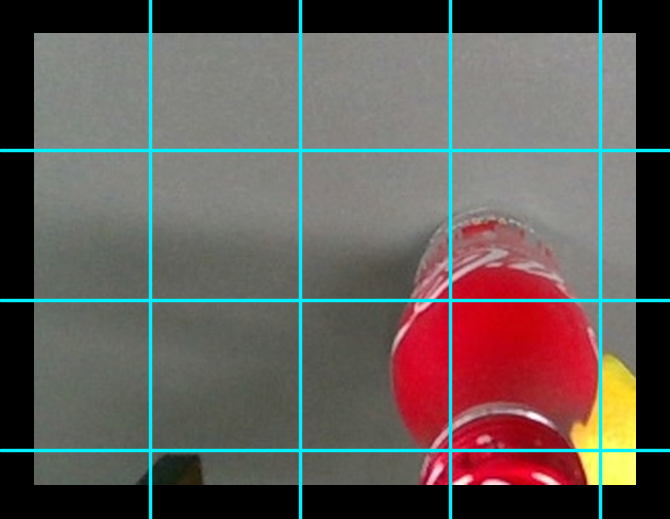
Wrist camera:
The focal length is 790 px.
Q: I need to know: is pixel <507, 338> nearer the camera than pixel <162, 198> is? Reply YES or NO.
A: YES
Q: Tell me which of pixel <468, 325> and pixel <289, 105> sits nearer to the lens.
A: pixel <468, 325>
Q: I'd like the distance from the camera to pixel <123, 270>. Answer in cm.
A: approx. 31.3 centimetres
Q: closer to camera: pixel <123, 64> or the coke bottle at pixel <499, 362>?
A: the coke bottle at pixel <499, 362>
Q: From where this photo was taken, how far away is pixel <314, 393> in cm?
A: approx. 31.0 centimetres
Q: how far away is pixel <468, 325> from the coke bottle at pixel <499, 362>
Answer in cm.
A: approx. 1.5 centimetres
